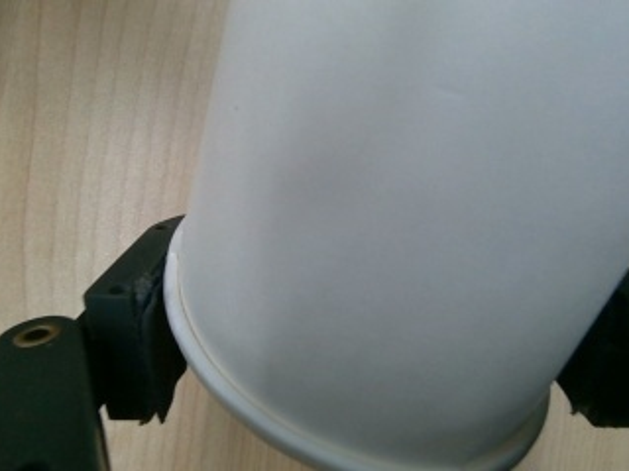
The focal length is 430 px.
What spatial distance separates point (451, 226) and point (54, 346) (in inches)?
2.28

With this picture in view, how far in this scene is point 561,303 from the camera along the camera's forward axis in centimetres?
5.2

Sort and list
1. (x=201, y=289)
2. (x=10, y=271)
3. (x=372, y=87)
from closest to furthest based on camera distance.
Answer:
(x=372, y=87) < (x=201, y=289) < (x=10, y=271)

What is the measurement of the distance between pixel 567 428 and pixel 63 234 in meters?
0.19

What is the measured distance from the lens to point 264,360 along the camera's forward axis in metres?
0.06

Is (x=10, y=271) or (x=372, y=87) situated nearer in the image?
(x=372, y=87)

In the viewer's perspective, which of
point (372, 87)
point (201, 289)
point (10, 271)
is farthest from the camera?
point (10, 271)

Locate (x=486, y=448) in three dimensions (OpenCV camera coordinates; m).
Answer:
(0.027, 0.033, 0.066)

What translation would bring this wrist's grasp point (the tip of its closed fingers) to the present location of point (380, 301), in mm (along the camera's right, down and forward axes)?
(0, 0, -62)

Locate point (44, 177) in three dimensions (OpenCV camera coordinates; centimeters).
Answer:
(-8.8, -1.9, 13.7)

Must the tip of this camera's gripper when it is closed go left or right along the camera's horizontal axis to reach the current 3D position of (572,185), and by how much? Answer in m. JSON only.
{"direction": "right", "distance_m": 0.019}

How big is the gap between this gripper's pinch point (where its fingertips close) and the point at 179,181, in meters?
0.07

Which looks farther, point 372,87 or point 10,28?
point 10,28

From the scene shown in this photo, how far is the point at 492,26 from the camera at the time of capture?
0.04 metres

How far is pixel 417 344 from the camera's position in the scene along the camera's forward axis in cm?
5.3

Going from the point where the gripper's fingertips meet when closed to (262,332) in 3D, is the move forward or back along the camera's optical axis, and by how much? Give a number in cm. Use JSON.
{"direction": "back", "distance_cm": 5.5}

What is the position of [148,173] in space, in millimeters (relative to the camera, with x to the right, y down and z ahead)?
(-55, -21, 141)

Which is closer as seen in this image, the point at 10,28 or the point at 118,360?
the point at 118,360

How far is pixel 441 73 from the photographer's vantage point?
0.04 metres

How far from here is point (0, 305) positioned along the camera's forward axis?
0.13 m

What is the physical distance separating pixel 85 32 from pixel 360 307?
0.472 feet

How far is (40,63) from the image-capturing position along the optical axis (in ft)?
0.46

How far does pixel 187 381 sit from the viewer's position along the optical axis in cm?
13.9

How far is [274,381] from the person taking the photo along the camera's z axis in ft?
0.20

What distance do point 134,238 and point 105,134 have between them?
1.42 inches

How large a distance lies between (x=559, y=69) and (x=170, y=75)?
5.24 inches
